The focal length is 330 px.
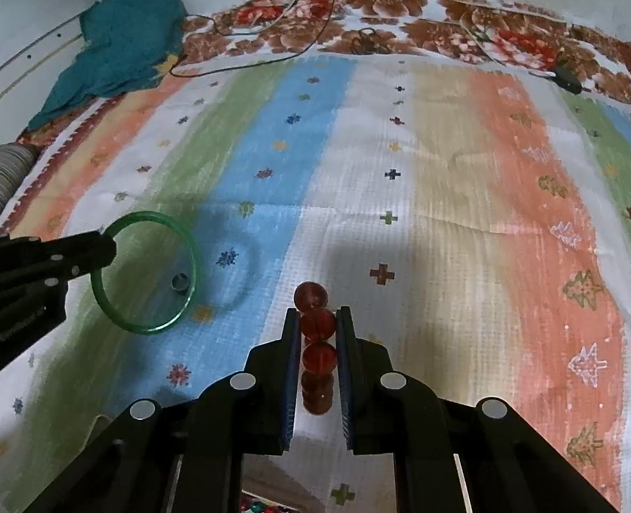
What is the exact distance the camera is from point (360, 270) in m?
0.266

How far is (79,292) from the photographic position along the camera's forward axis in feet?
0.934

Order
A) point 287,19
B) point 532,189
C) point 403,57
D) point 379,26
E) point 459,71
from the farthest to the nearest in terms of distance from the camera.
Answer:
point 287,19 > point 379,26 > point 403,57 > point 459,71 > point 532,189

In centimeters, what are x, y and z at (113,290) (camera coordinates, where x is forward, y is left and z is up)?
(28.4, 20.5, -3.7)

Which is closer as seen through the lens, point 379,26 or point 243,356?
point 243,356

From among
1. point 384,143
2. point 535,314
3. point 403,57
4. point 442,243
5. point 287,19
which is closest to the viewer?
point 535,314

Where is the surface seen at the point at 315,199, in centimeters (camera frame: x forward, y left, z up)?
(32.0, 0.0, 5.7)

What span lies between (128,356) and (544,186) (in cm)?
45.3

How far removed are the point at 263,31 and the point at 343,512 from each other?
873mm

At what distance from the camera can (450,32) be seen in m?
0.541

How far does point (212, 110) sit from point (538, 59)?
2.179 ft

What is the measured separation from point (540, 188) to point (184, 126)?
0.495m

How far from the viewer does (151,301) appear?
276 mm

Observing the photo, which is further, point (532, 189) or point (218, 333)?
point (532, 189)

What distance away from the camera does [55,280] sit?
0.106 m

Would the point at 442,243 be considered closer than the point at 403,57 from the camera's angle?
Yes

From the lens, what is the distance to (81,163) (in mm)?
447

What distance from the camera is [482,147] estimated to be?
0.342m

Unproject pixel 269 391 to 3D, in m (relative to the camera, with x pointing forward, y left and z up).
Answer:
(0.077, 0.012, -0.034)

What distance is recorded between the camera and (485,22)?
0.528m

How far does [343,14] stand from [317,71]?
0.319 m

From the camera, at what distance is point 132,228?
0.332m

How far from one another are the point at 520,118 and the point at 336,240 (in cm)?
34.6
